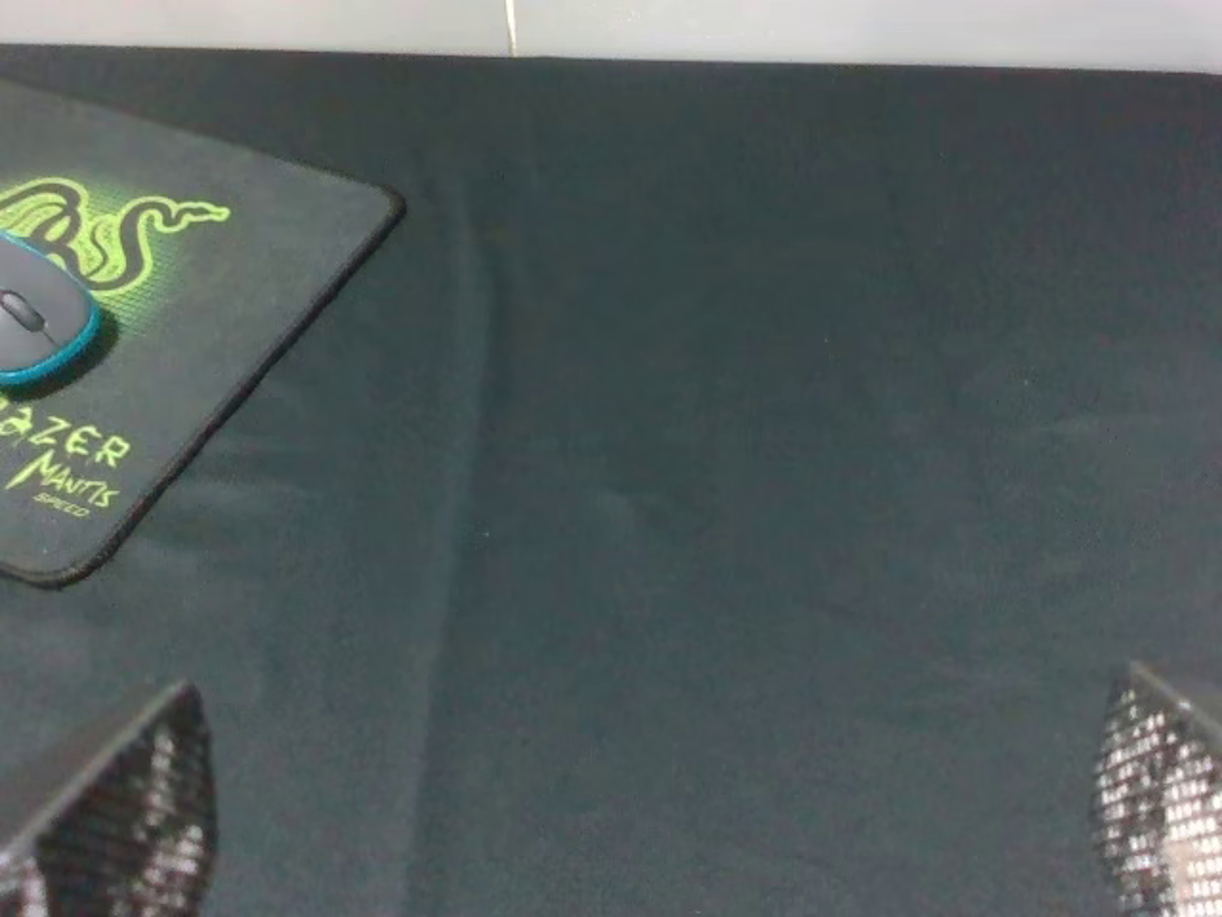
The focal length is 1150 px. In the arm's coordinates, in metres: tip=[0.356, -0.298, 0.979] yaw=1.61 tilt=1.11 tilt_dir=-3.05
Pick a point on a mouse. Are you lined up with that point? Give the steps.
Mouse: at (41, 327)
Where the gripper would land, going straight down: below the picture
Offset right in the picture ≈ -0.254 m
Offset up in the picture ≈ 0.298 m
Picture right, in the arm's axes = (cos(yaw), sin(yaw)) = (cos(1.61), sin(1.61)) = (-0.039, 0.999)
Picture up, in the arm's axes = (-sin(yaw), cos(yaw)) = (-0.999, -0.039)
Move = offset right * picture right + offset up * picture up = -0.254 * (-0.039, 0.999) + 0.298 * (-0.999, -0.039) = (-0.288, -0.265) m
Goal = tip + move = (0.356, -0.298) + (-0.288, -0.265) = (0.068, -0.563) m
Distance to move = sqrt((-0.288)^2 + (-0.265)^2) = 0.391 m
Lined up (within 0.02 m)? 0.391 >= 0.02, so no
